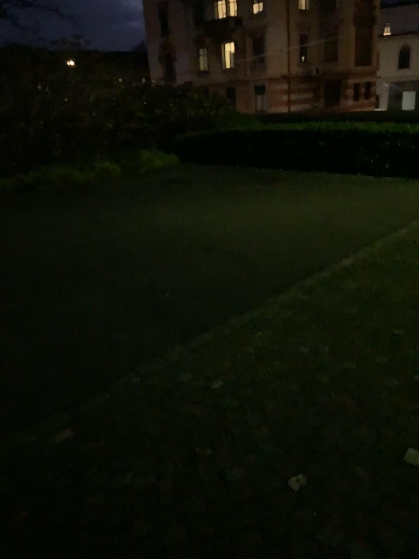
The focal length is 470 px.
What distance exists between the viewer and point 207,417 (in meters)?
2.20

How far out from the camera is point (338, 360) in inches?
102

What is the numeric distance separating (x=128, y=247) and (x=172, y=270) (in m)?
0.91

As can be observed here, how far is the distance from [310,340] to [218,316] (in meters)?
0.68

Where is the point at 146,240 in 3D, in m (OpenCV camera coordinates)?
(-0.66, -0.35, 4.98)

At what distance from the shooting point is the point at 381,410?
7.11 feet

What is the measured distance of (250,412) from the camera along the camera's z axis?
221 cm

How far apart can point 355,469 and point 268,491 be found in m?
0.36

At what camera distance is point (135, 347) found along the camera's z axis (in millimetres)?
2883

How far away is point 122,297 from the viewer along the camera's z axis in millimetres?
3629

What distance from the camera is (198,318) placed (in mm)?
3193

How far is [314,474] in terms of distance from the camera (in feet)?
5.99

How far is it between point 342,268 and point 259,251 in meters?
0.86

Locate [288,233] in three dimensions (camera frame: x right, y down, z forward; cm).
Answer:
(84, -42, 493)

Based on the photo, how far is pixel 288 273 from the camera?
3902mm

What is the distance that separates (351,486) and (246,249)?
2.97 metres

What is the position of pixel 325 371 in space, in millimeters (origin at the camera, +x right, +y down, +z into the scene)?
(621, 521, 2494)
